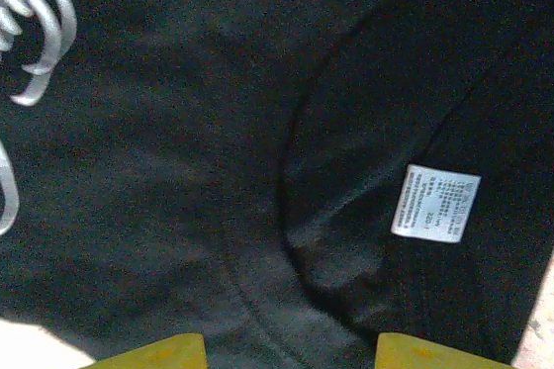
(1) Edge to edge, how wide is the small white care label at pixel (434, 203)? Report lengths in cm. Just the number.
Solution: 2.8
(2) distance camera the small white care label at pixel (434, 203)
Report lengths in cm. Just the number.
Solution: 15.1
